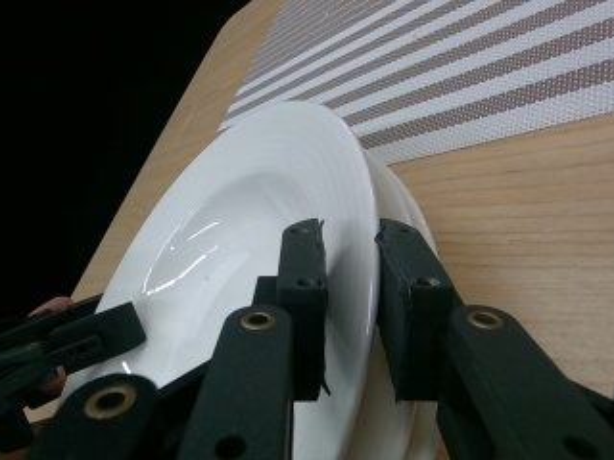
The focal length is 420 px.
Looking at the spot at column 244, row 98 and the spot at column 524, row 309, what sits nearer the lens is the spot at column 524, row 309.
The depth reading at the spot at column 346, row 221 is 11.1 cm.
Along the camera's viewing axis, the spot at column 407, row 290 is 7.3 cm out.
